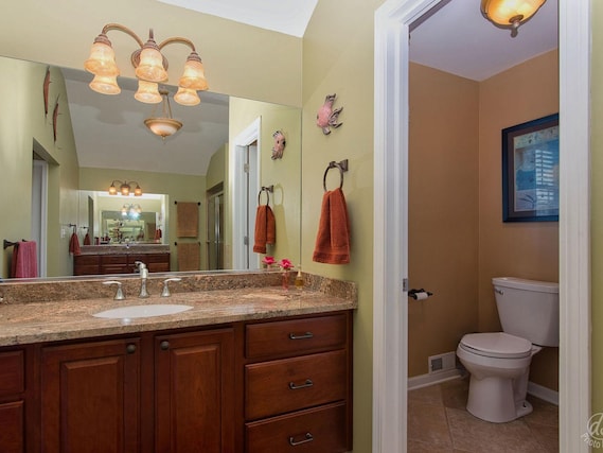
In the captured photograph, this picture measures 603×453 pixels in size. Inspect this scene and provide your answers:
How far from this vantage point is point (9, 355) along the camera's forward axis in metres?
1.06

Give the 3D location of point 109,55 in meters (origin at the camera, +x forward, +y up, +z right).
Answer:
(1.54, 0.81, -0.92)

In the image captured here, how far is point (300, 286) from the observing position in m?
2.01

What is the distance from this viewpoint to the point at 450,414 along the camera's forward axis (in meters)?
2.19

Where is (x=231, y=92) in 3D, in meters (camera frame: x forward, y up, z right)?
(1.98, 0.81, -0.43)

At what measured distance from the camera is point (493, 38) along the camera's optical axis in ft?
7.33

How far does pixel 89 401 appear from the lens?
1165 mm

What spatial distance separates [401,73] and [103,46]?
54.4 inches

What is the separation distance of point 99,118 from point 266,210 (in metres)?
1.12

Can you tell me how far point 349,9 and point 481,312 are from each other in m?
2.43

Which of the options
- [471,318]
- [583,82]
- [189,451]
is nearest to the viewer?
[583,82]

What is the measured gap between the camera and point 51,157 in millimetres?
1682

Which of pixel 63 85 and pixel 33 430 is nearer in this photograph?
pixel 33 430

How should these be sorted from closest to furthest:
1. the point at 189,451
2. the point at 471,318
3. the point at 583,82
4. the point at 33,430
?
1. the point at 583,82
2. the point at 33,430
3. the point at 189,451
4. the point at 471,318

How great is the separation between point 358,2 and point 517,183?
5.81 feet

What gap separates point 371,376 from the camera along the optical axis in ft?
5.06

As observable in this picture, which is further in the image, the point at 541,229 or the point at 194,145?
the point at 541,229

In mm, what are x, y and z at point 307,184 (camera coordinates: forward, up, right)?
(2043, 261, 36)

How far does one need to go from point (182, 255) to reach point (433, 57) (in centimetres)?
225

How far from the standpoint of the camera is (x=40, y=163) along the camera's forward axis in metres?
1.64

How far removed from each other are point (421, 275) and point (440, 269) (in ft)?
0.62

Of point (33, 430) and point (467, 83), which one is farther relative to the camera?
point (467, 83)

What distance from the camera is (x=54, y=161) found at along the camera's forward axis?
169 centimetres
